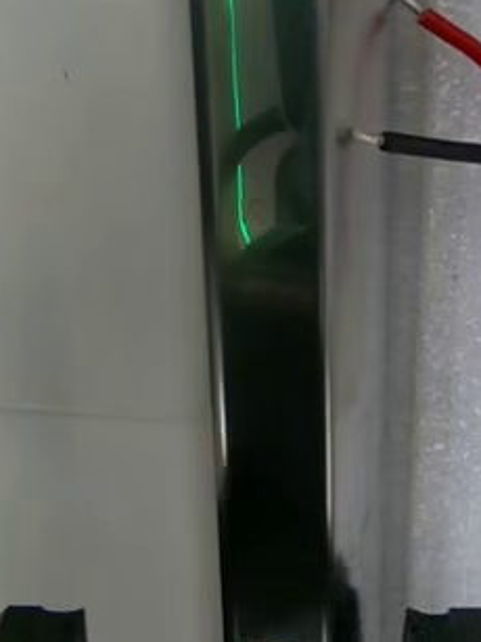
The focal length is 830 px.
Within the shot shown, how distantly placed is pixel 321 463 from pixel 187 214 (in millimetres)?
40

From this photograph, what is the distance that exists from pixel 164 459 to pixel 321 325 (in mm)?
55

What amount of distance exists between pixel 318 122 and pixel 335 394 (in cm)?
2.6

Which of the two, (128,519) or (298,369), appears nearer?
(298,369)

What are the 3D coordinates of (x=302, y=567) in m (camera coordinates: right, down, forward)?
(0.006, 0.024, 0.085)

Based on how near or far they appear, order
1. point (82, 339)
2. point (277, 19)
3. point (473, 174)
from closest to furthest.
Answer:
1. point (277, 19)
2. point (473, 174)
3. point (82, 339)

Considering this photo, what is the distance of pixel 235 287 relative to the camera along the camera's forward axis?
0.075 meters

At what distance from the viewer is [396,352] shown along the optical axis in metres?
0.103

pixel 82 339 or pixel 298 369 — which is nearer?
pixel 298 369

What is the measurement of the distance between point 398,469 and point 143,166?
5.1 centimetres

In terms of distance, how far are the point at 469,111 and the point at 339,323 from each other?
3.2 cm

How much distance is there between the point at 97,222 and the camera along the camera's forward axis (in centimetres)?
10.9

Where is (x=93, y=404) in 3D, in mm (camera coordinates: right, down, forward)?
(-21, 12, 121)

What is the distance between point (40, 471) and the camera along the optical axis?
0.128 m

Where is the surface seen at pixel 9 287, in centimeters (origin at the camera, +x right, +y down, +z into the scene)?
(-3.2, -0.5, 11.6)

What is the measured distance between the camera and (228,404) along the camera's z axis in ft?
0.261

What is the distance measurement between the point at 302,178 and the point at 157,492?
0.227 ft

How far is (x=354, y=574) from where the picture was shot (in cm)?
8.9

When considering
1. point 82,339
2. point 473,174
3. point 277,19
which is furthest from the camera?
point 82,339

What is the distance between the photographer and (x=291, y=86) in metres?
0.067

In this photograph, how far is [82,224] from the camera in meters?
0.110

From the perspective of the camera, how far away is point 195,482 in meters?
0.124

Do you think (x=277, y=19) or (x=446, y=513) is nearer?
(x=277, y=19)
